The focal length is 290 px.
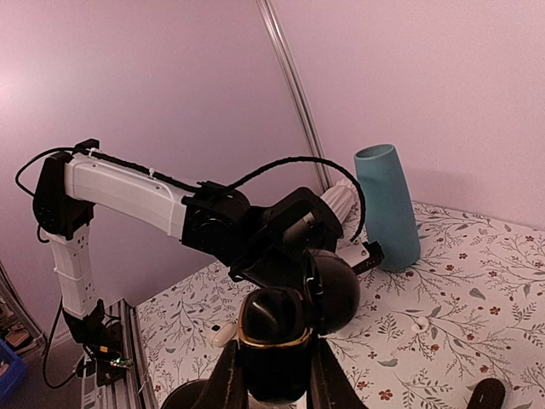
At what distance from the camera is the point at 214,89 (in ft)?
2.455

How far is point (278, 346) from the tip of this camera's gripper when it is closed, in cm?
2.1

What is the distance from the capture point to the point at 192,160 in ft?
2.480

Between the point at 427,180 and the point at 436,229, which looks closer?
the point at 436,229

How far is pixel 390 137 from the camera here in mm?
659

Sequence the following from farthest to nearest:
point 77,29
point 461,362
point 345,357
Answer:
point 77,29 → point 345,357 → point 461,362

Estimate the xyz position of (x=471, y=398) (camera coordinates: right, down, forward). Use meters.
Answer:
(0.219, 0.216, 0.219)

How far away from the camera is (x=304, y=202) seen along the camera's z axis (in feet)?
0.982

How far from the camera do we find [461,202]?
0.552 metres

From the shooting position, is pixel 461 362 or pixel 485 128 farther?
pixel 485 128

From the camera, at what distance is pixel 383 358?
337mm

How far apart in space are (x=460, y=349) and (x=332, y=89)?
0.684 metres

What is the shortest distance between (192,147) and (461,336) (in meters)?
0.726

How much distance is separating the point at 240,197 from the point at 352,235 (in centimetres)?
37.9

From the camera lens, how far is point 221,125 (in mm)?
778

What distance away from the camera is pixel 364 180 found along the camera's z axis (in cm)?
44.4

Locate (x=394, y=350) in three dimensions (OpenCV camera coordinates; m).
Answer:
(0.166, 0.202, 0.341)

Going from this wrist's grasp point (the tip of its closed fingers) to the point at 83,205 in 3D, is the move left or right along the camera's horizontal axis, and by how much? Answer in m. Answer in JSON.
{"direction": "left", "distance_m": 0.284}

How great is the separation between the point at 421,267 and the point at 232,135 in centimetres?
59.0

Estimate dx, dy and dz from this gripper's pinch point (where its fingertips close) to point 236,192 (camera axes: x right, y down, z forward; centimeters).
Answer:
(-4.8, -6.6, 26.2)

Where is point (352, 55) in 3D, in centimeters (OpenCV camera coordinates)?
(19.3, -35.9, 63.0)

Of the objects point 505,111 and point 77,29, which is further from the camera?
point 77,29

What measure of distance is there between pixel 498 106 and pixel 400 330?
0.419m

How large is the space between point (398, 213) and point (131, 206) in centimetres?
38.9

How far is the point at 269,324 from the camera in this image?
0.255ft

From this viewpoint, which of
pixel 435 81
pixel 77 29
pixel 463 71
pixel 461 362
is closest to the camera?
pixel 461 362

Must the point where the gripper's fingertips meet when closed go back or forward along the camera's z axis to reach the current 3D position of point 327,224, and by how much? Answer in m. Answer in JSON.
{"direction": "forward", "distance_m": 0.205}
